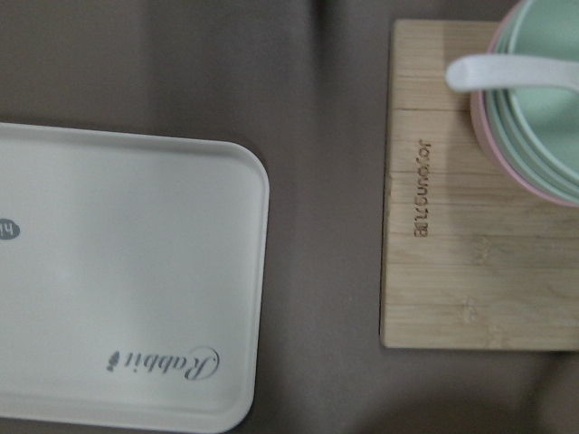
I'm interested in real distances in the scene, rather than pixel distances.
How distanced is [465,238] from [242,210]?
0.17m

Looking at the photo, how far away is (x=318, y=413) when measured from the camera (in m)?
0.34

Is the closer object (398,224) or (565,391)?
(398,224)

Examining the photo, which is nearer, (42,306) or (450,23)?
(450,23)

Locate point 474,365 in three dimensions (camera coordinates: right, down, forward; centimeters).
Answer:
(14.6, 12.0, 33.2)

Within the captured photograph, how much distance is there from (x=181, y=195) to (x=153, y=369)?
0.458ft

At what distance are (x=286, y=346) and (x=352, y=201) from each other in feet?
0.41

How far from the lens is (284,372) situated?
33.2 cm

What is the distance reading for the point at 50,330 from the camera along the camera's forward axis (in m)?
0.33

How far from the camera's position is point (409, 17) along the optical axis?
31.4cm

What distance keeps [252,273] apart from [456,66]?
0.664 feet

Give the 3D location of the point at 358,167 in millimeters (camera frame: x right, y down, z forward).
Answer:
(52, -37, 321)

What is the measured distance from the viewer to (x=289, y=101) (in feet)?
1.04

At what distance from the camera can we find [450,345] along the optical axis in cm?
31.6

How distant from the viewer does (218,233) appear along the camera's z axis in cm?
32.4

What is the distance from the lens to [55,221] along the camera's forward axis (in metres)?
0.32

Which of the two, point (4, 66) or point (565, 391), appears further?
point (565, 391)

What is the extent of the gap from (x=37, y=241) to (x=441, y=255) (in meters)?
0.31

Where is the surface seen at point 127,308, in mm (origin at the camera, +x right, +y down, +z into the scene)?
(-128, 73, 328)

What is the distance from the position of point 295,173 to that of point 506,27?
163mm

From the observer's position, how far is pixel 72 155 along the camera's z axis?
319 millimetres
